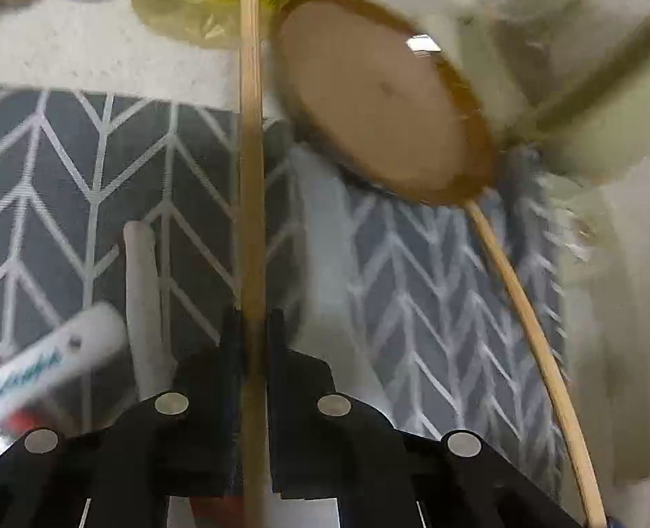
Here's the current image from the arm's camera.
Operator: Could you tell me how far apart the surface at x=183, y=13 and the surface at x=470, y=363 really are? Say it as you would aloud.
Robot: twenty-two centimetres
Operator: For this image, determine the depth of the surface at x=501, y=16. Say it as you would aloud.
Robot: twenty-six centimetres
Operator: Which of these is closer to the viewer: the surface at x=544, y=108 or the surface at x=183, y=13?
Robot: the surface at x=183, y=13
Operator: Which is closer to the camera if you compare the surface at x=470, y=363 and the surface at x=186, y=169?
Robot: the surface at x=186, y=169
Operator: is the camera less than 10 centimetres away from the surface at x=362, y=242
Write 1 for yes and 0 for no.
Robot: 0
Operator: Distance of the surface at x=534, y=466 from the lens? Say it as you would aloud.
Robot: twenty-one centimetres
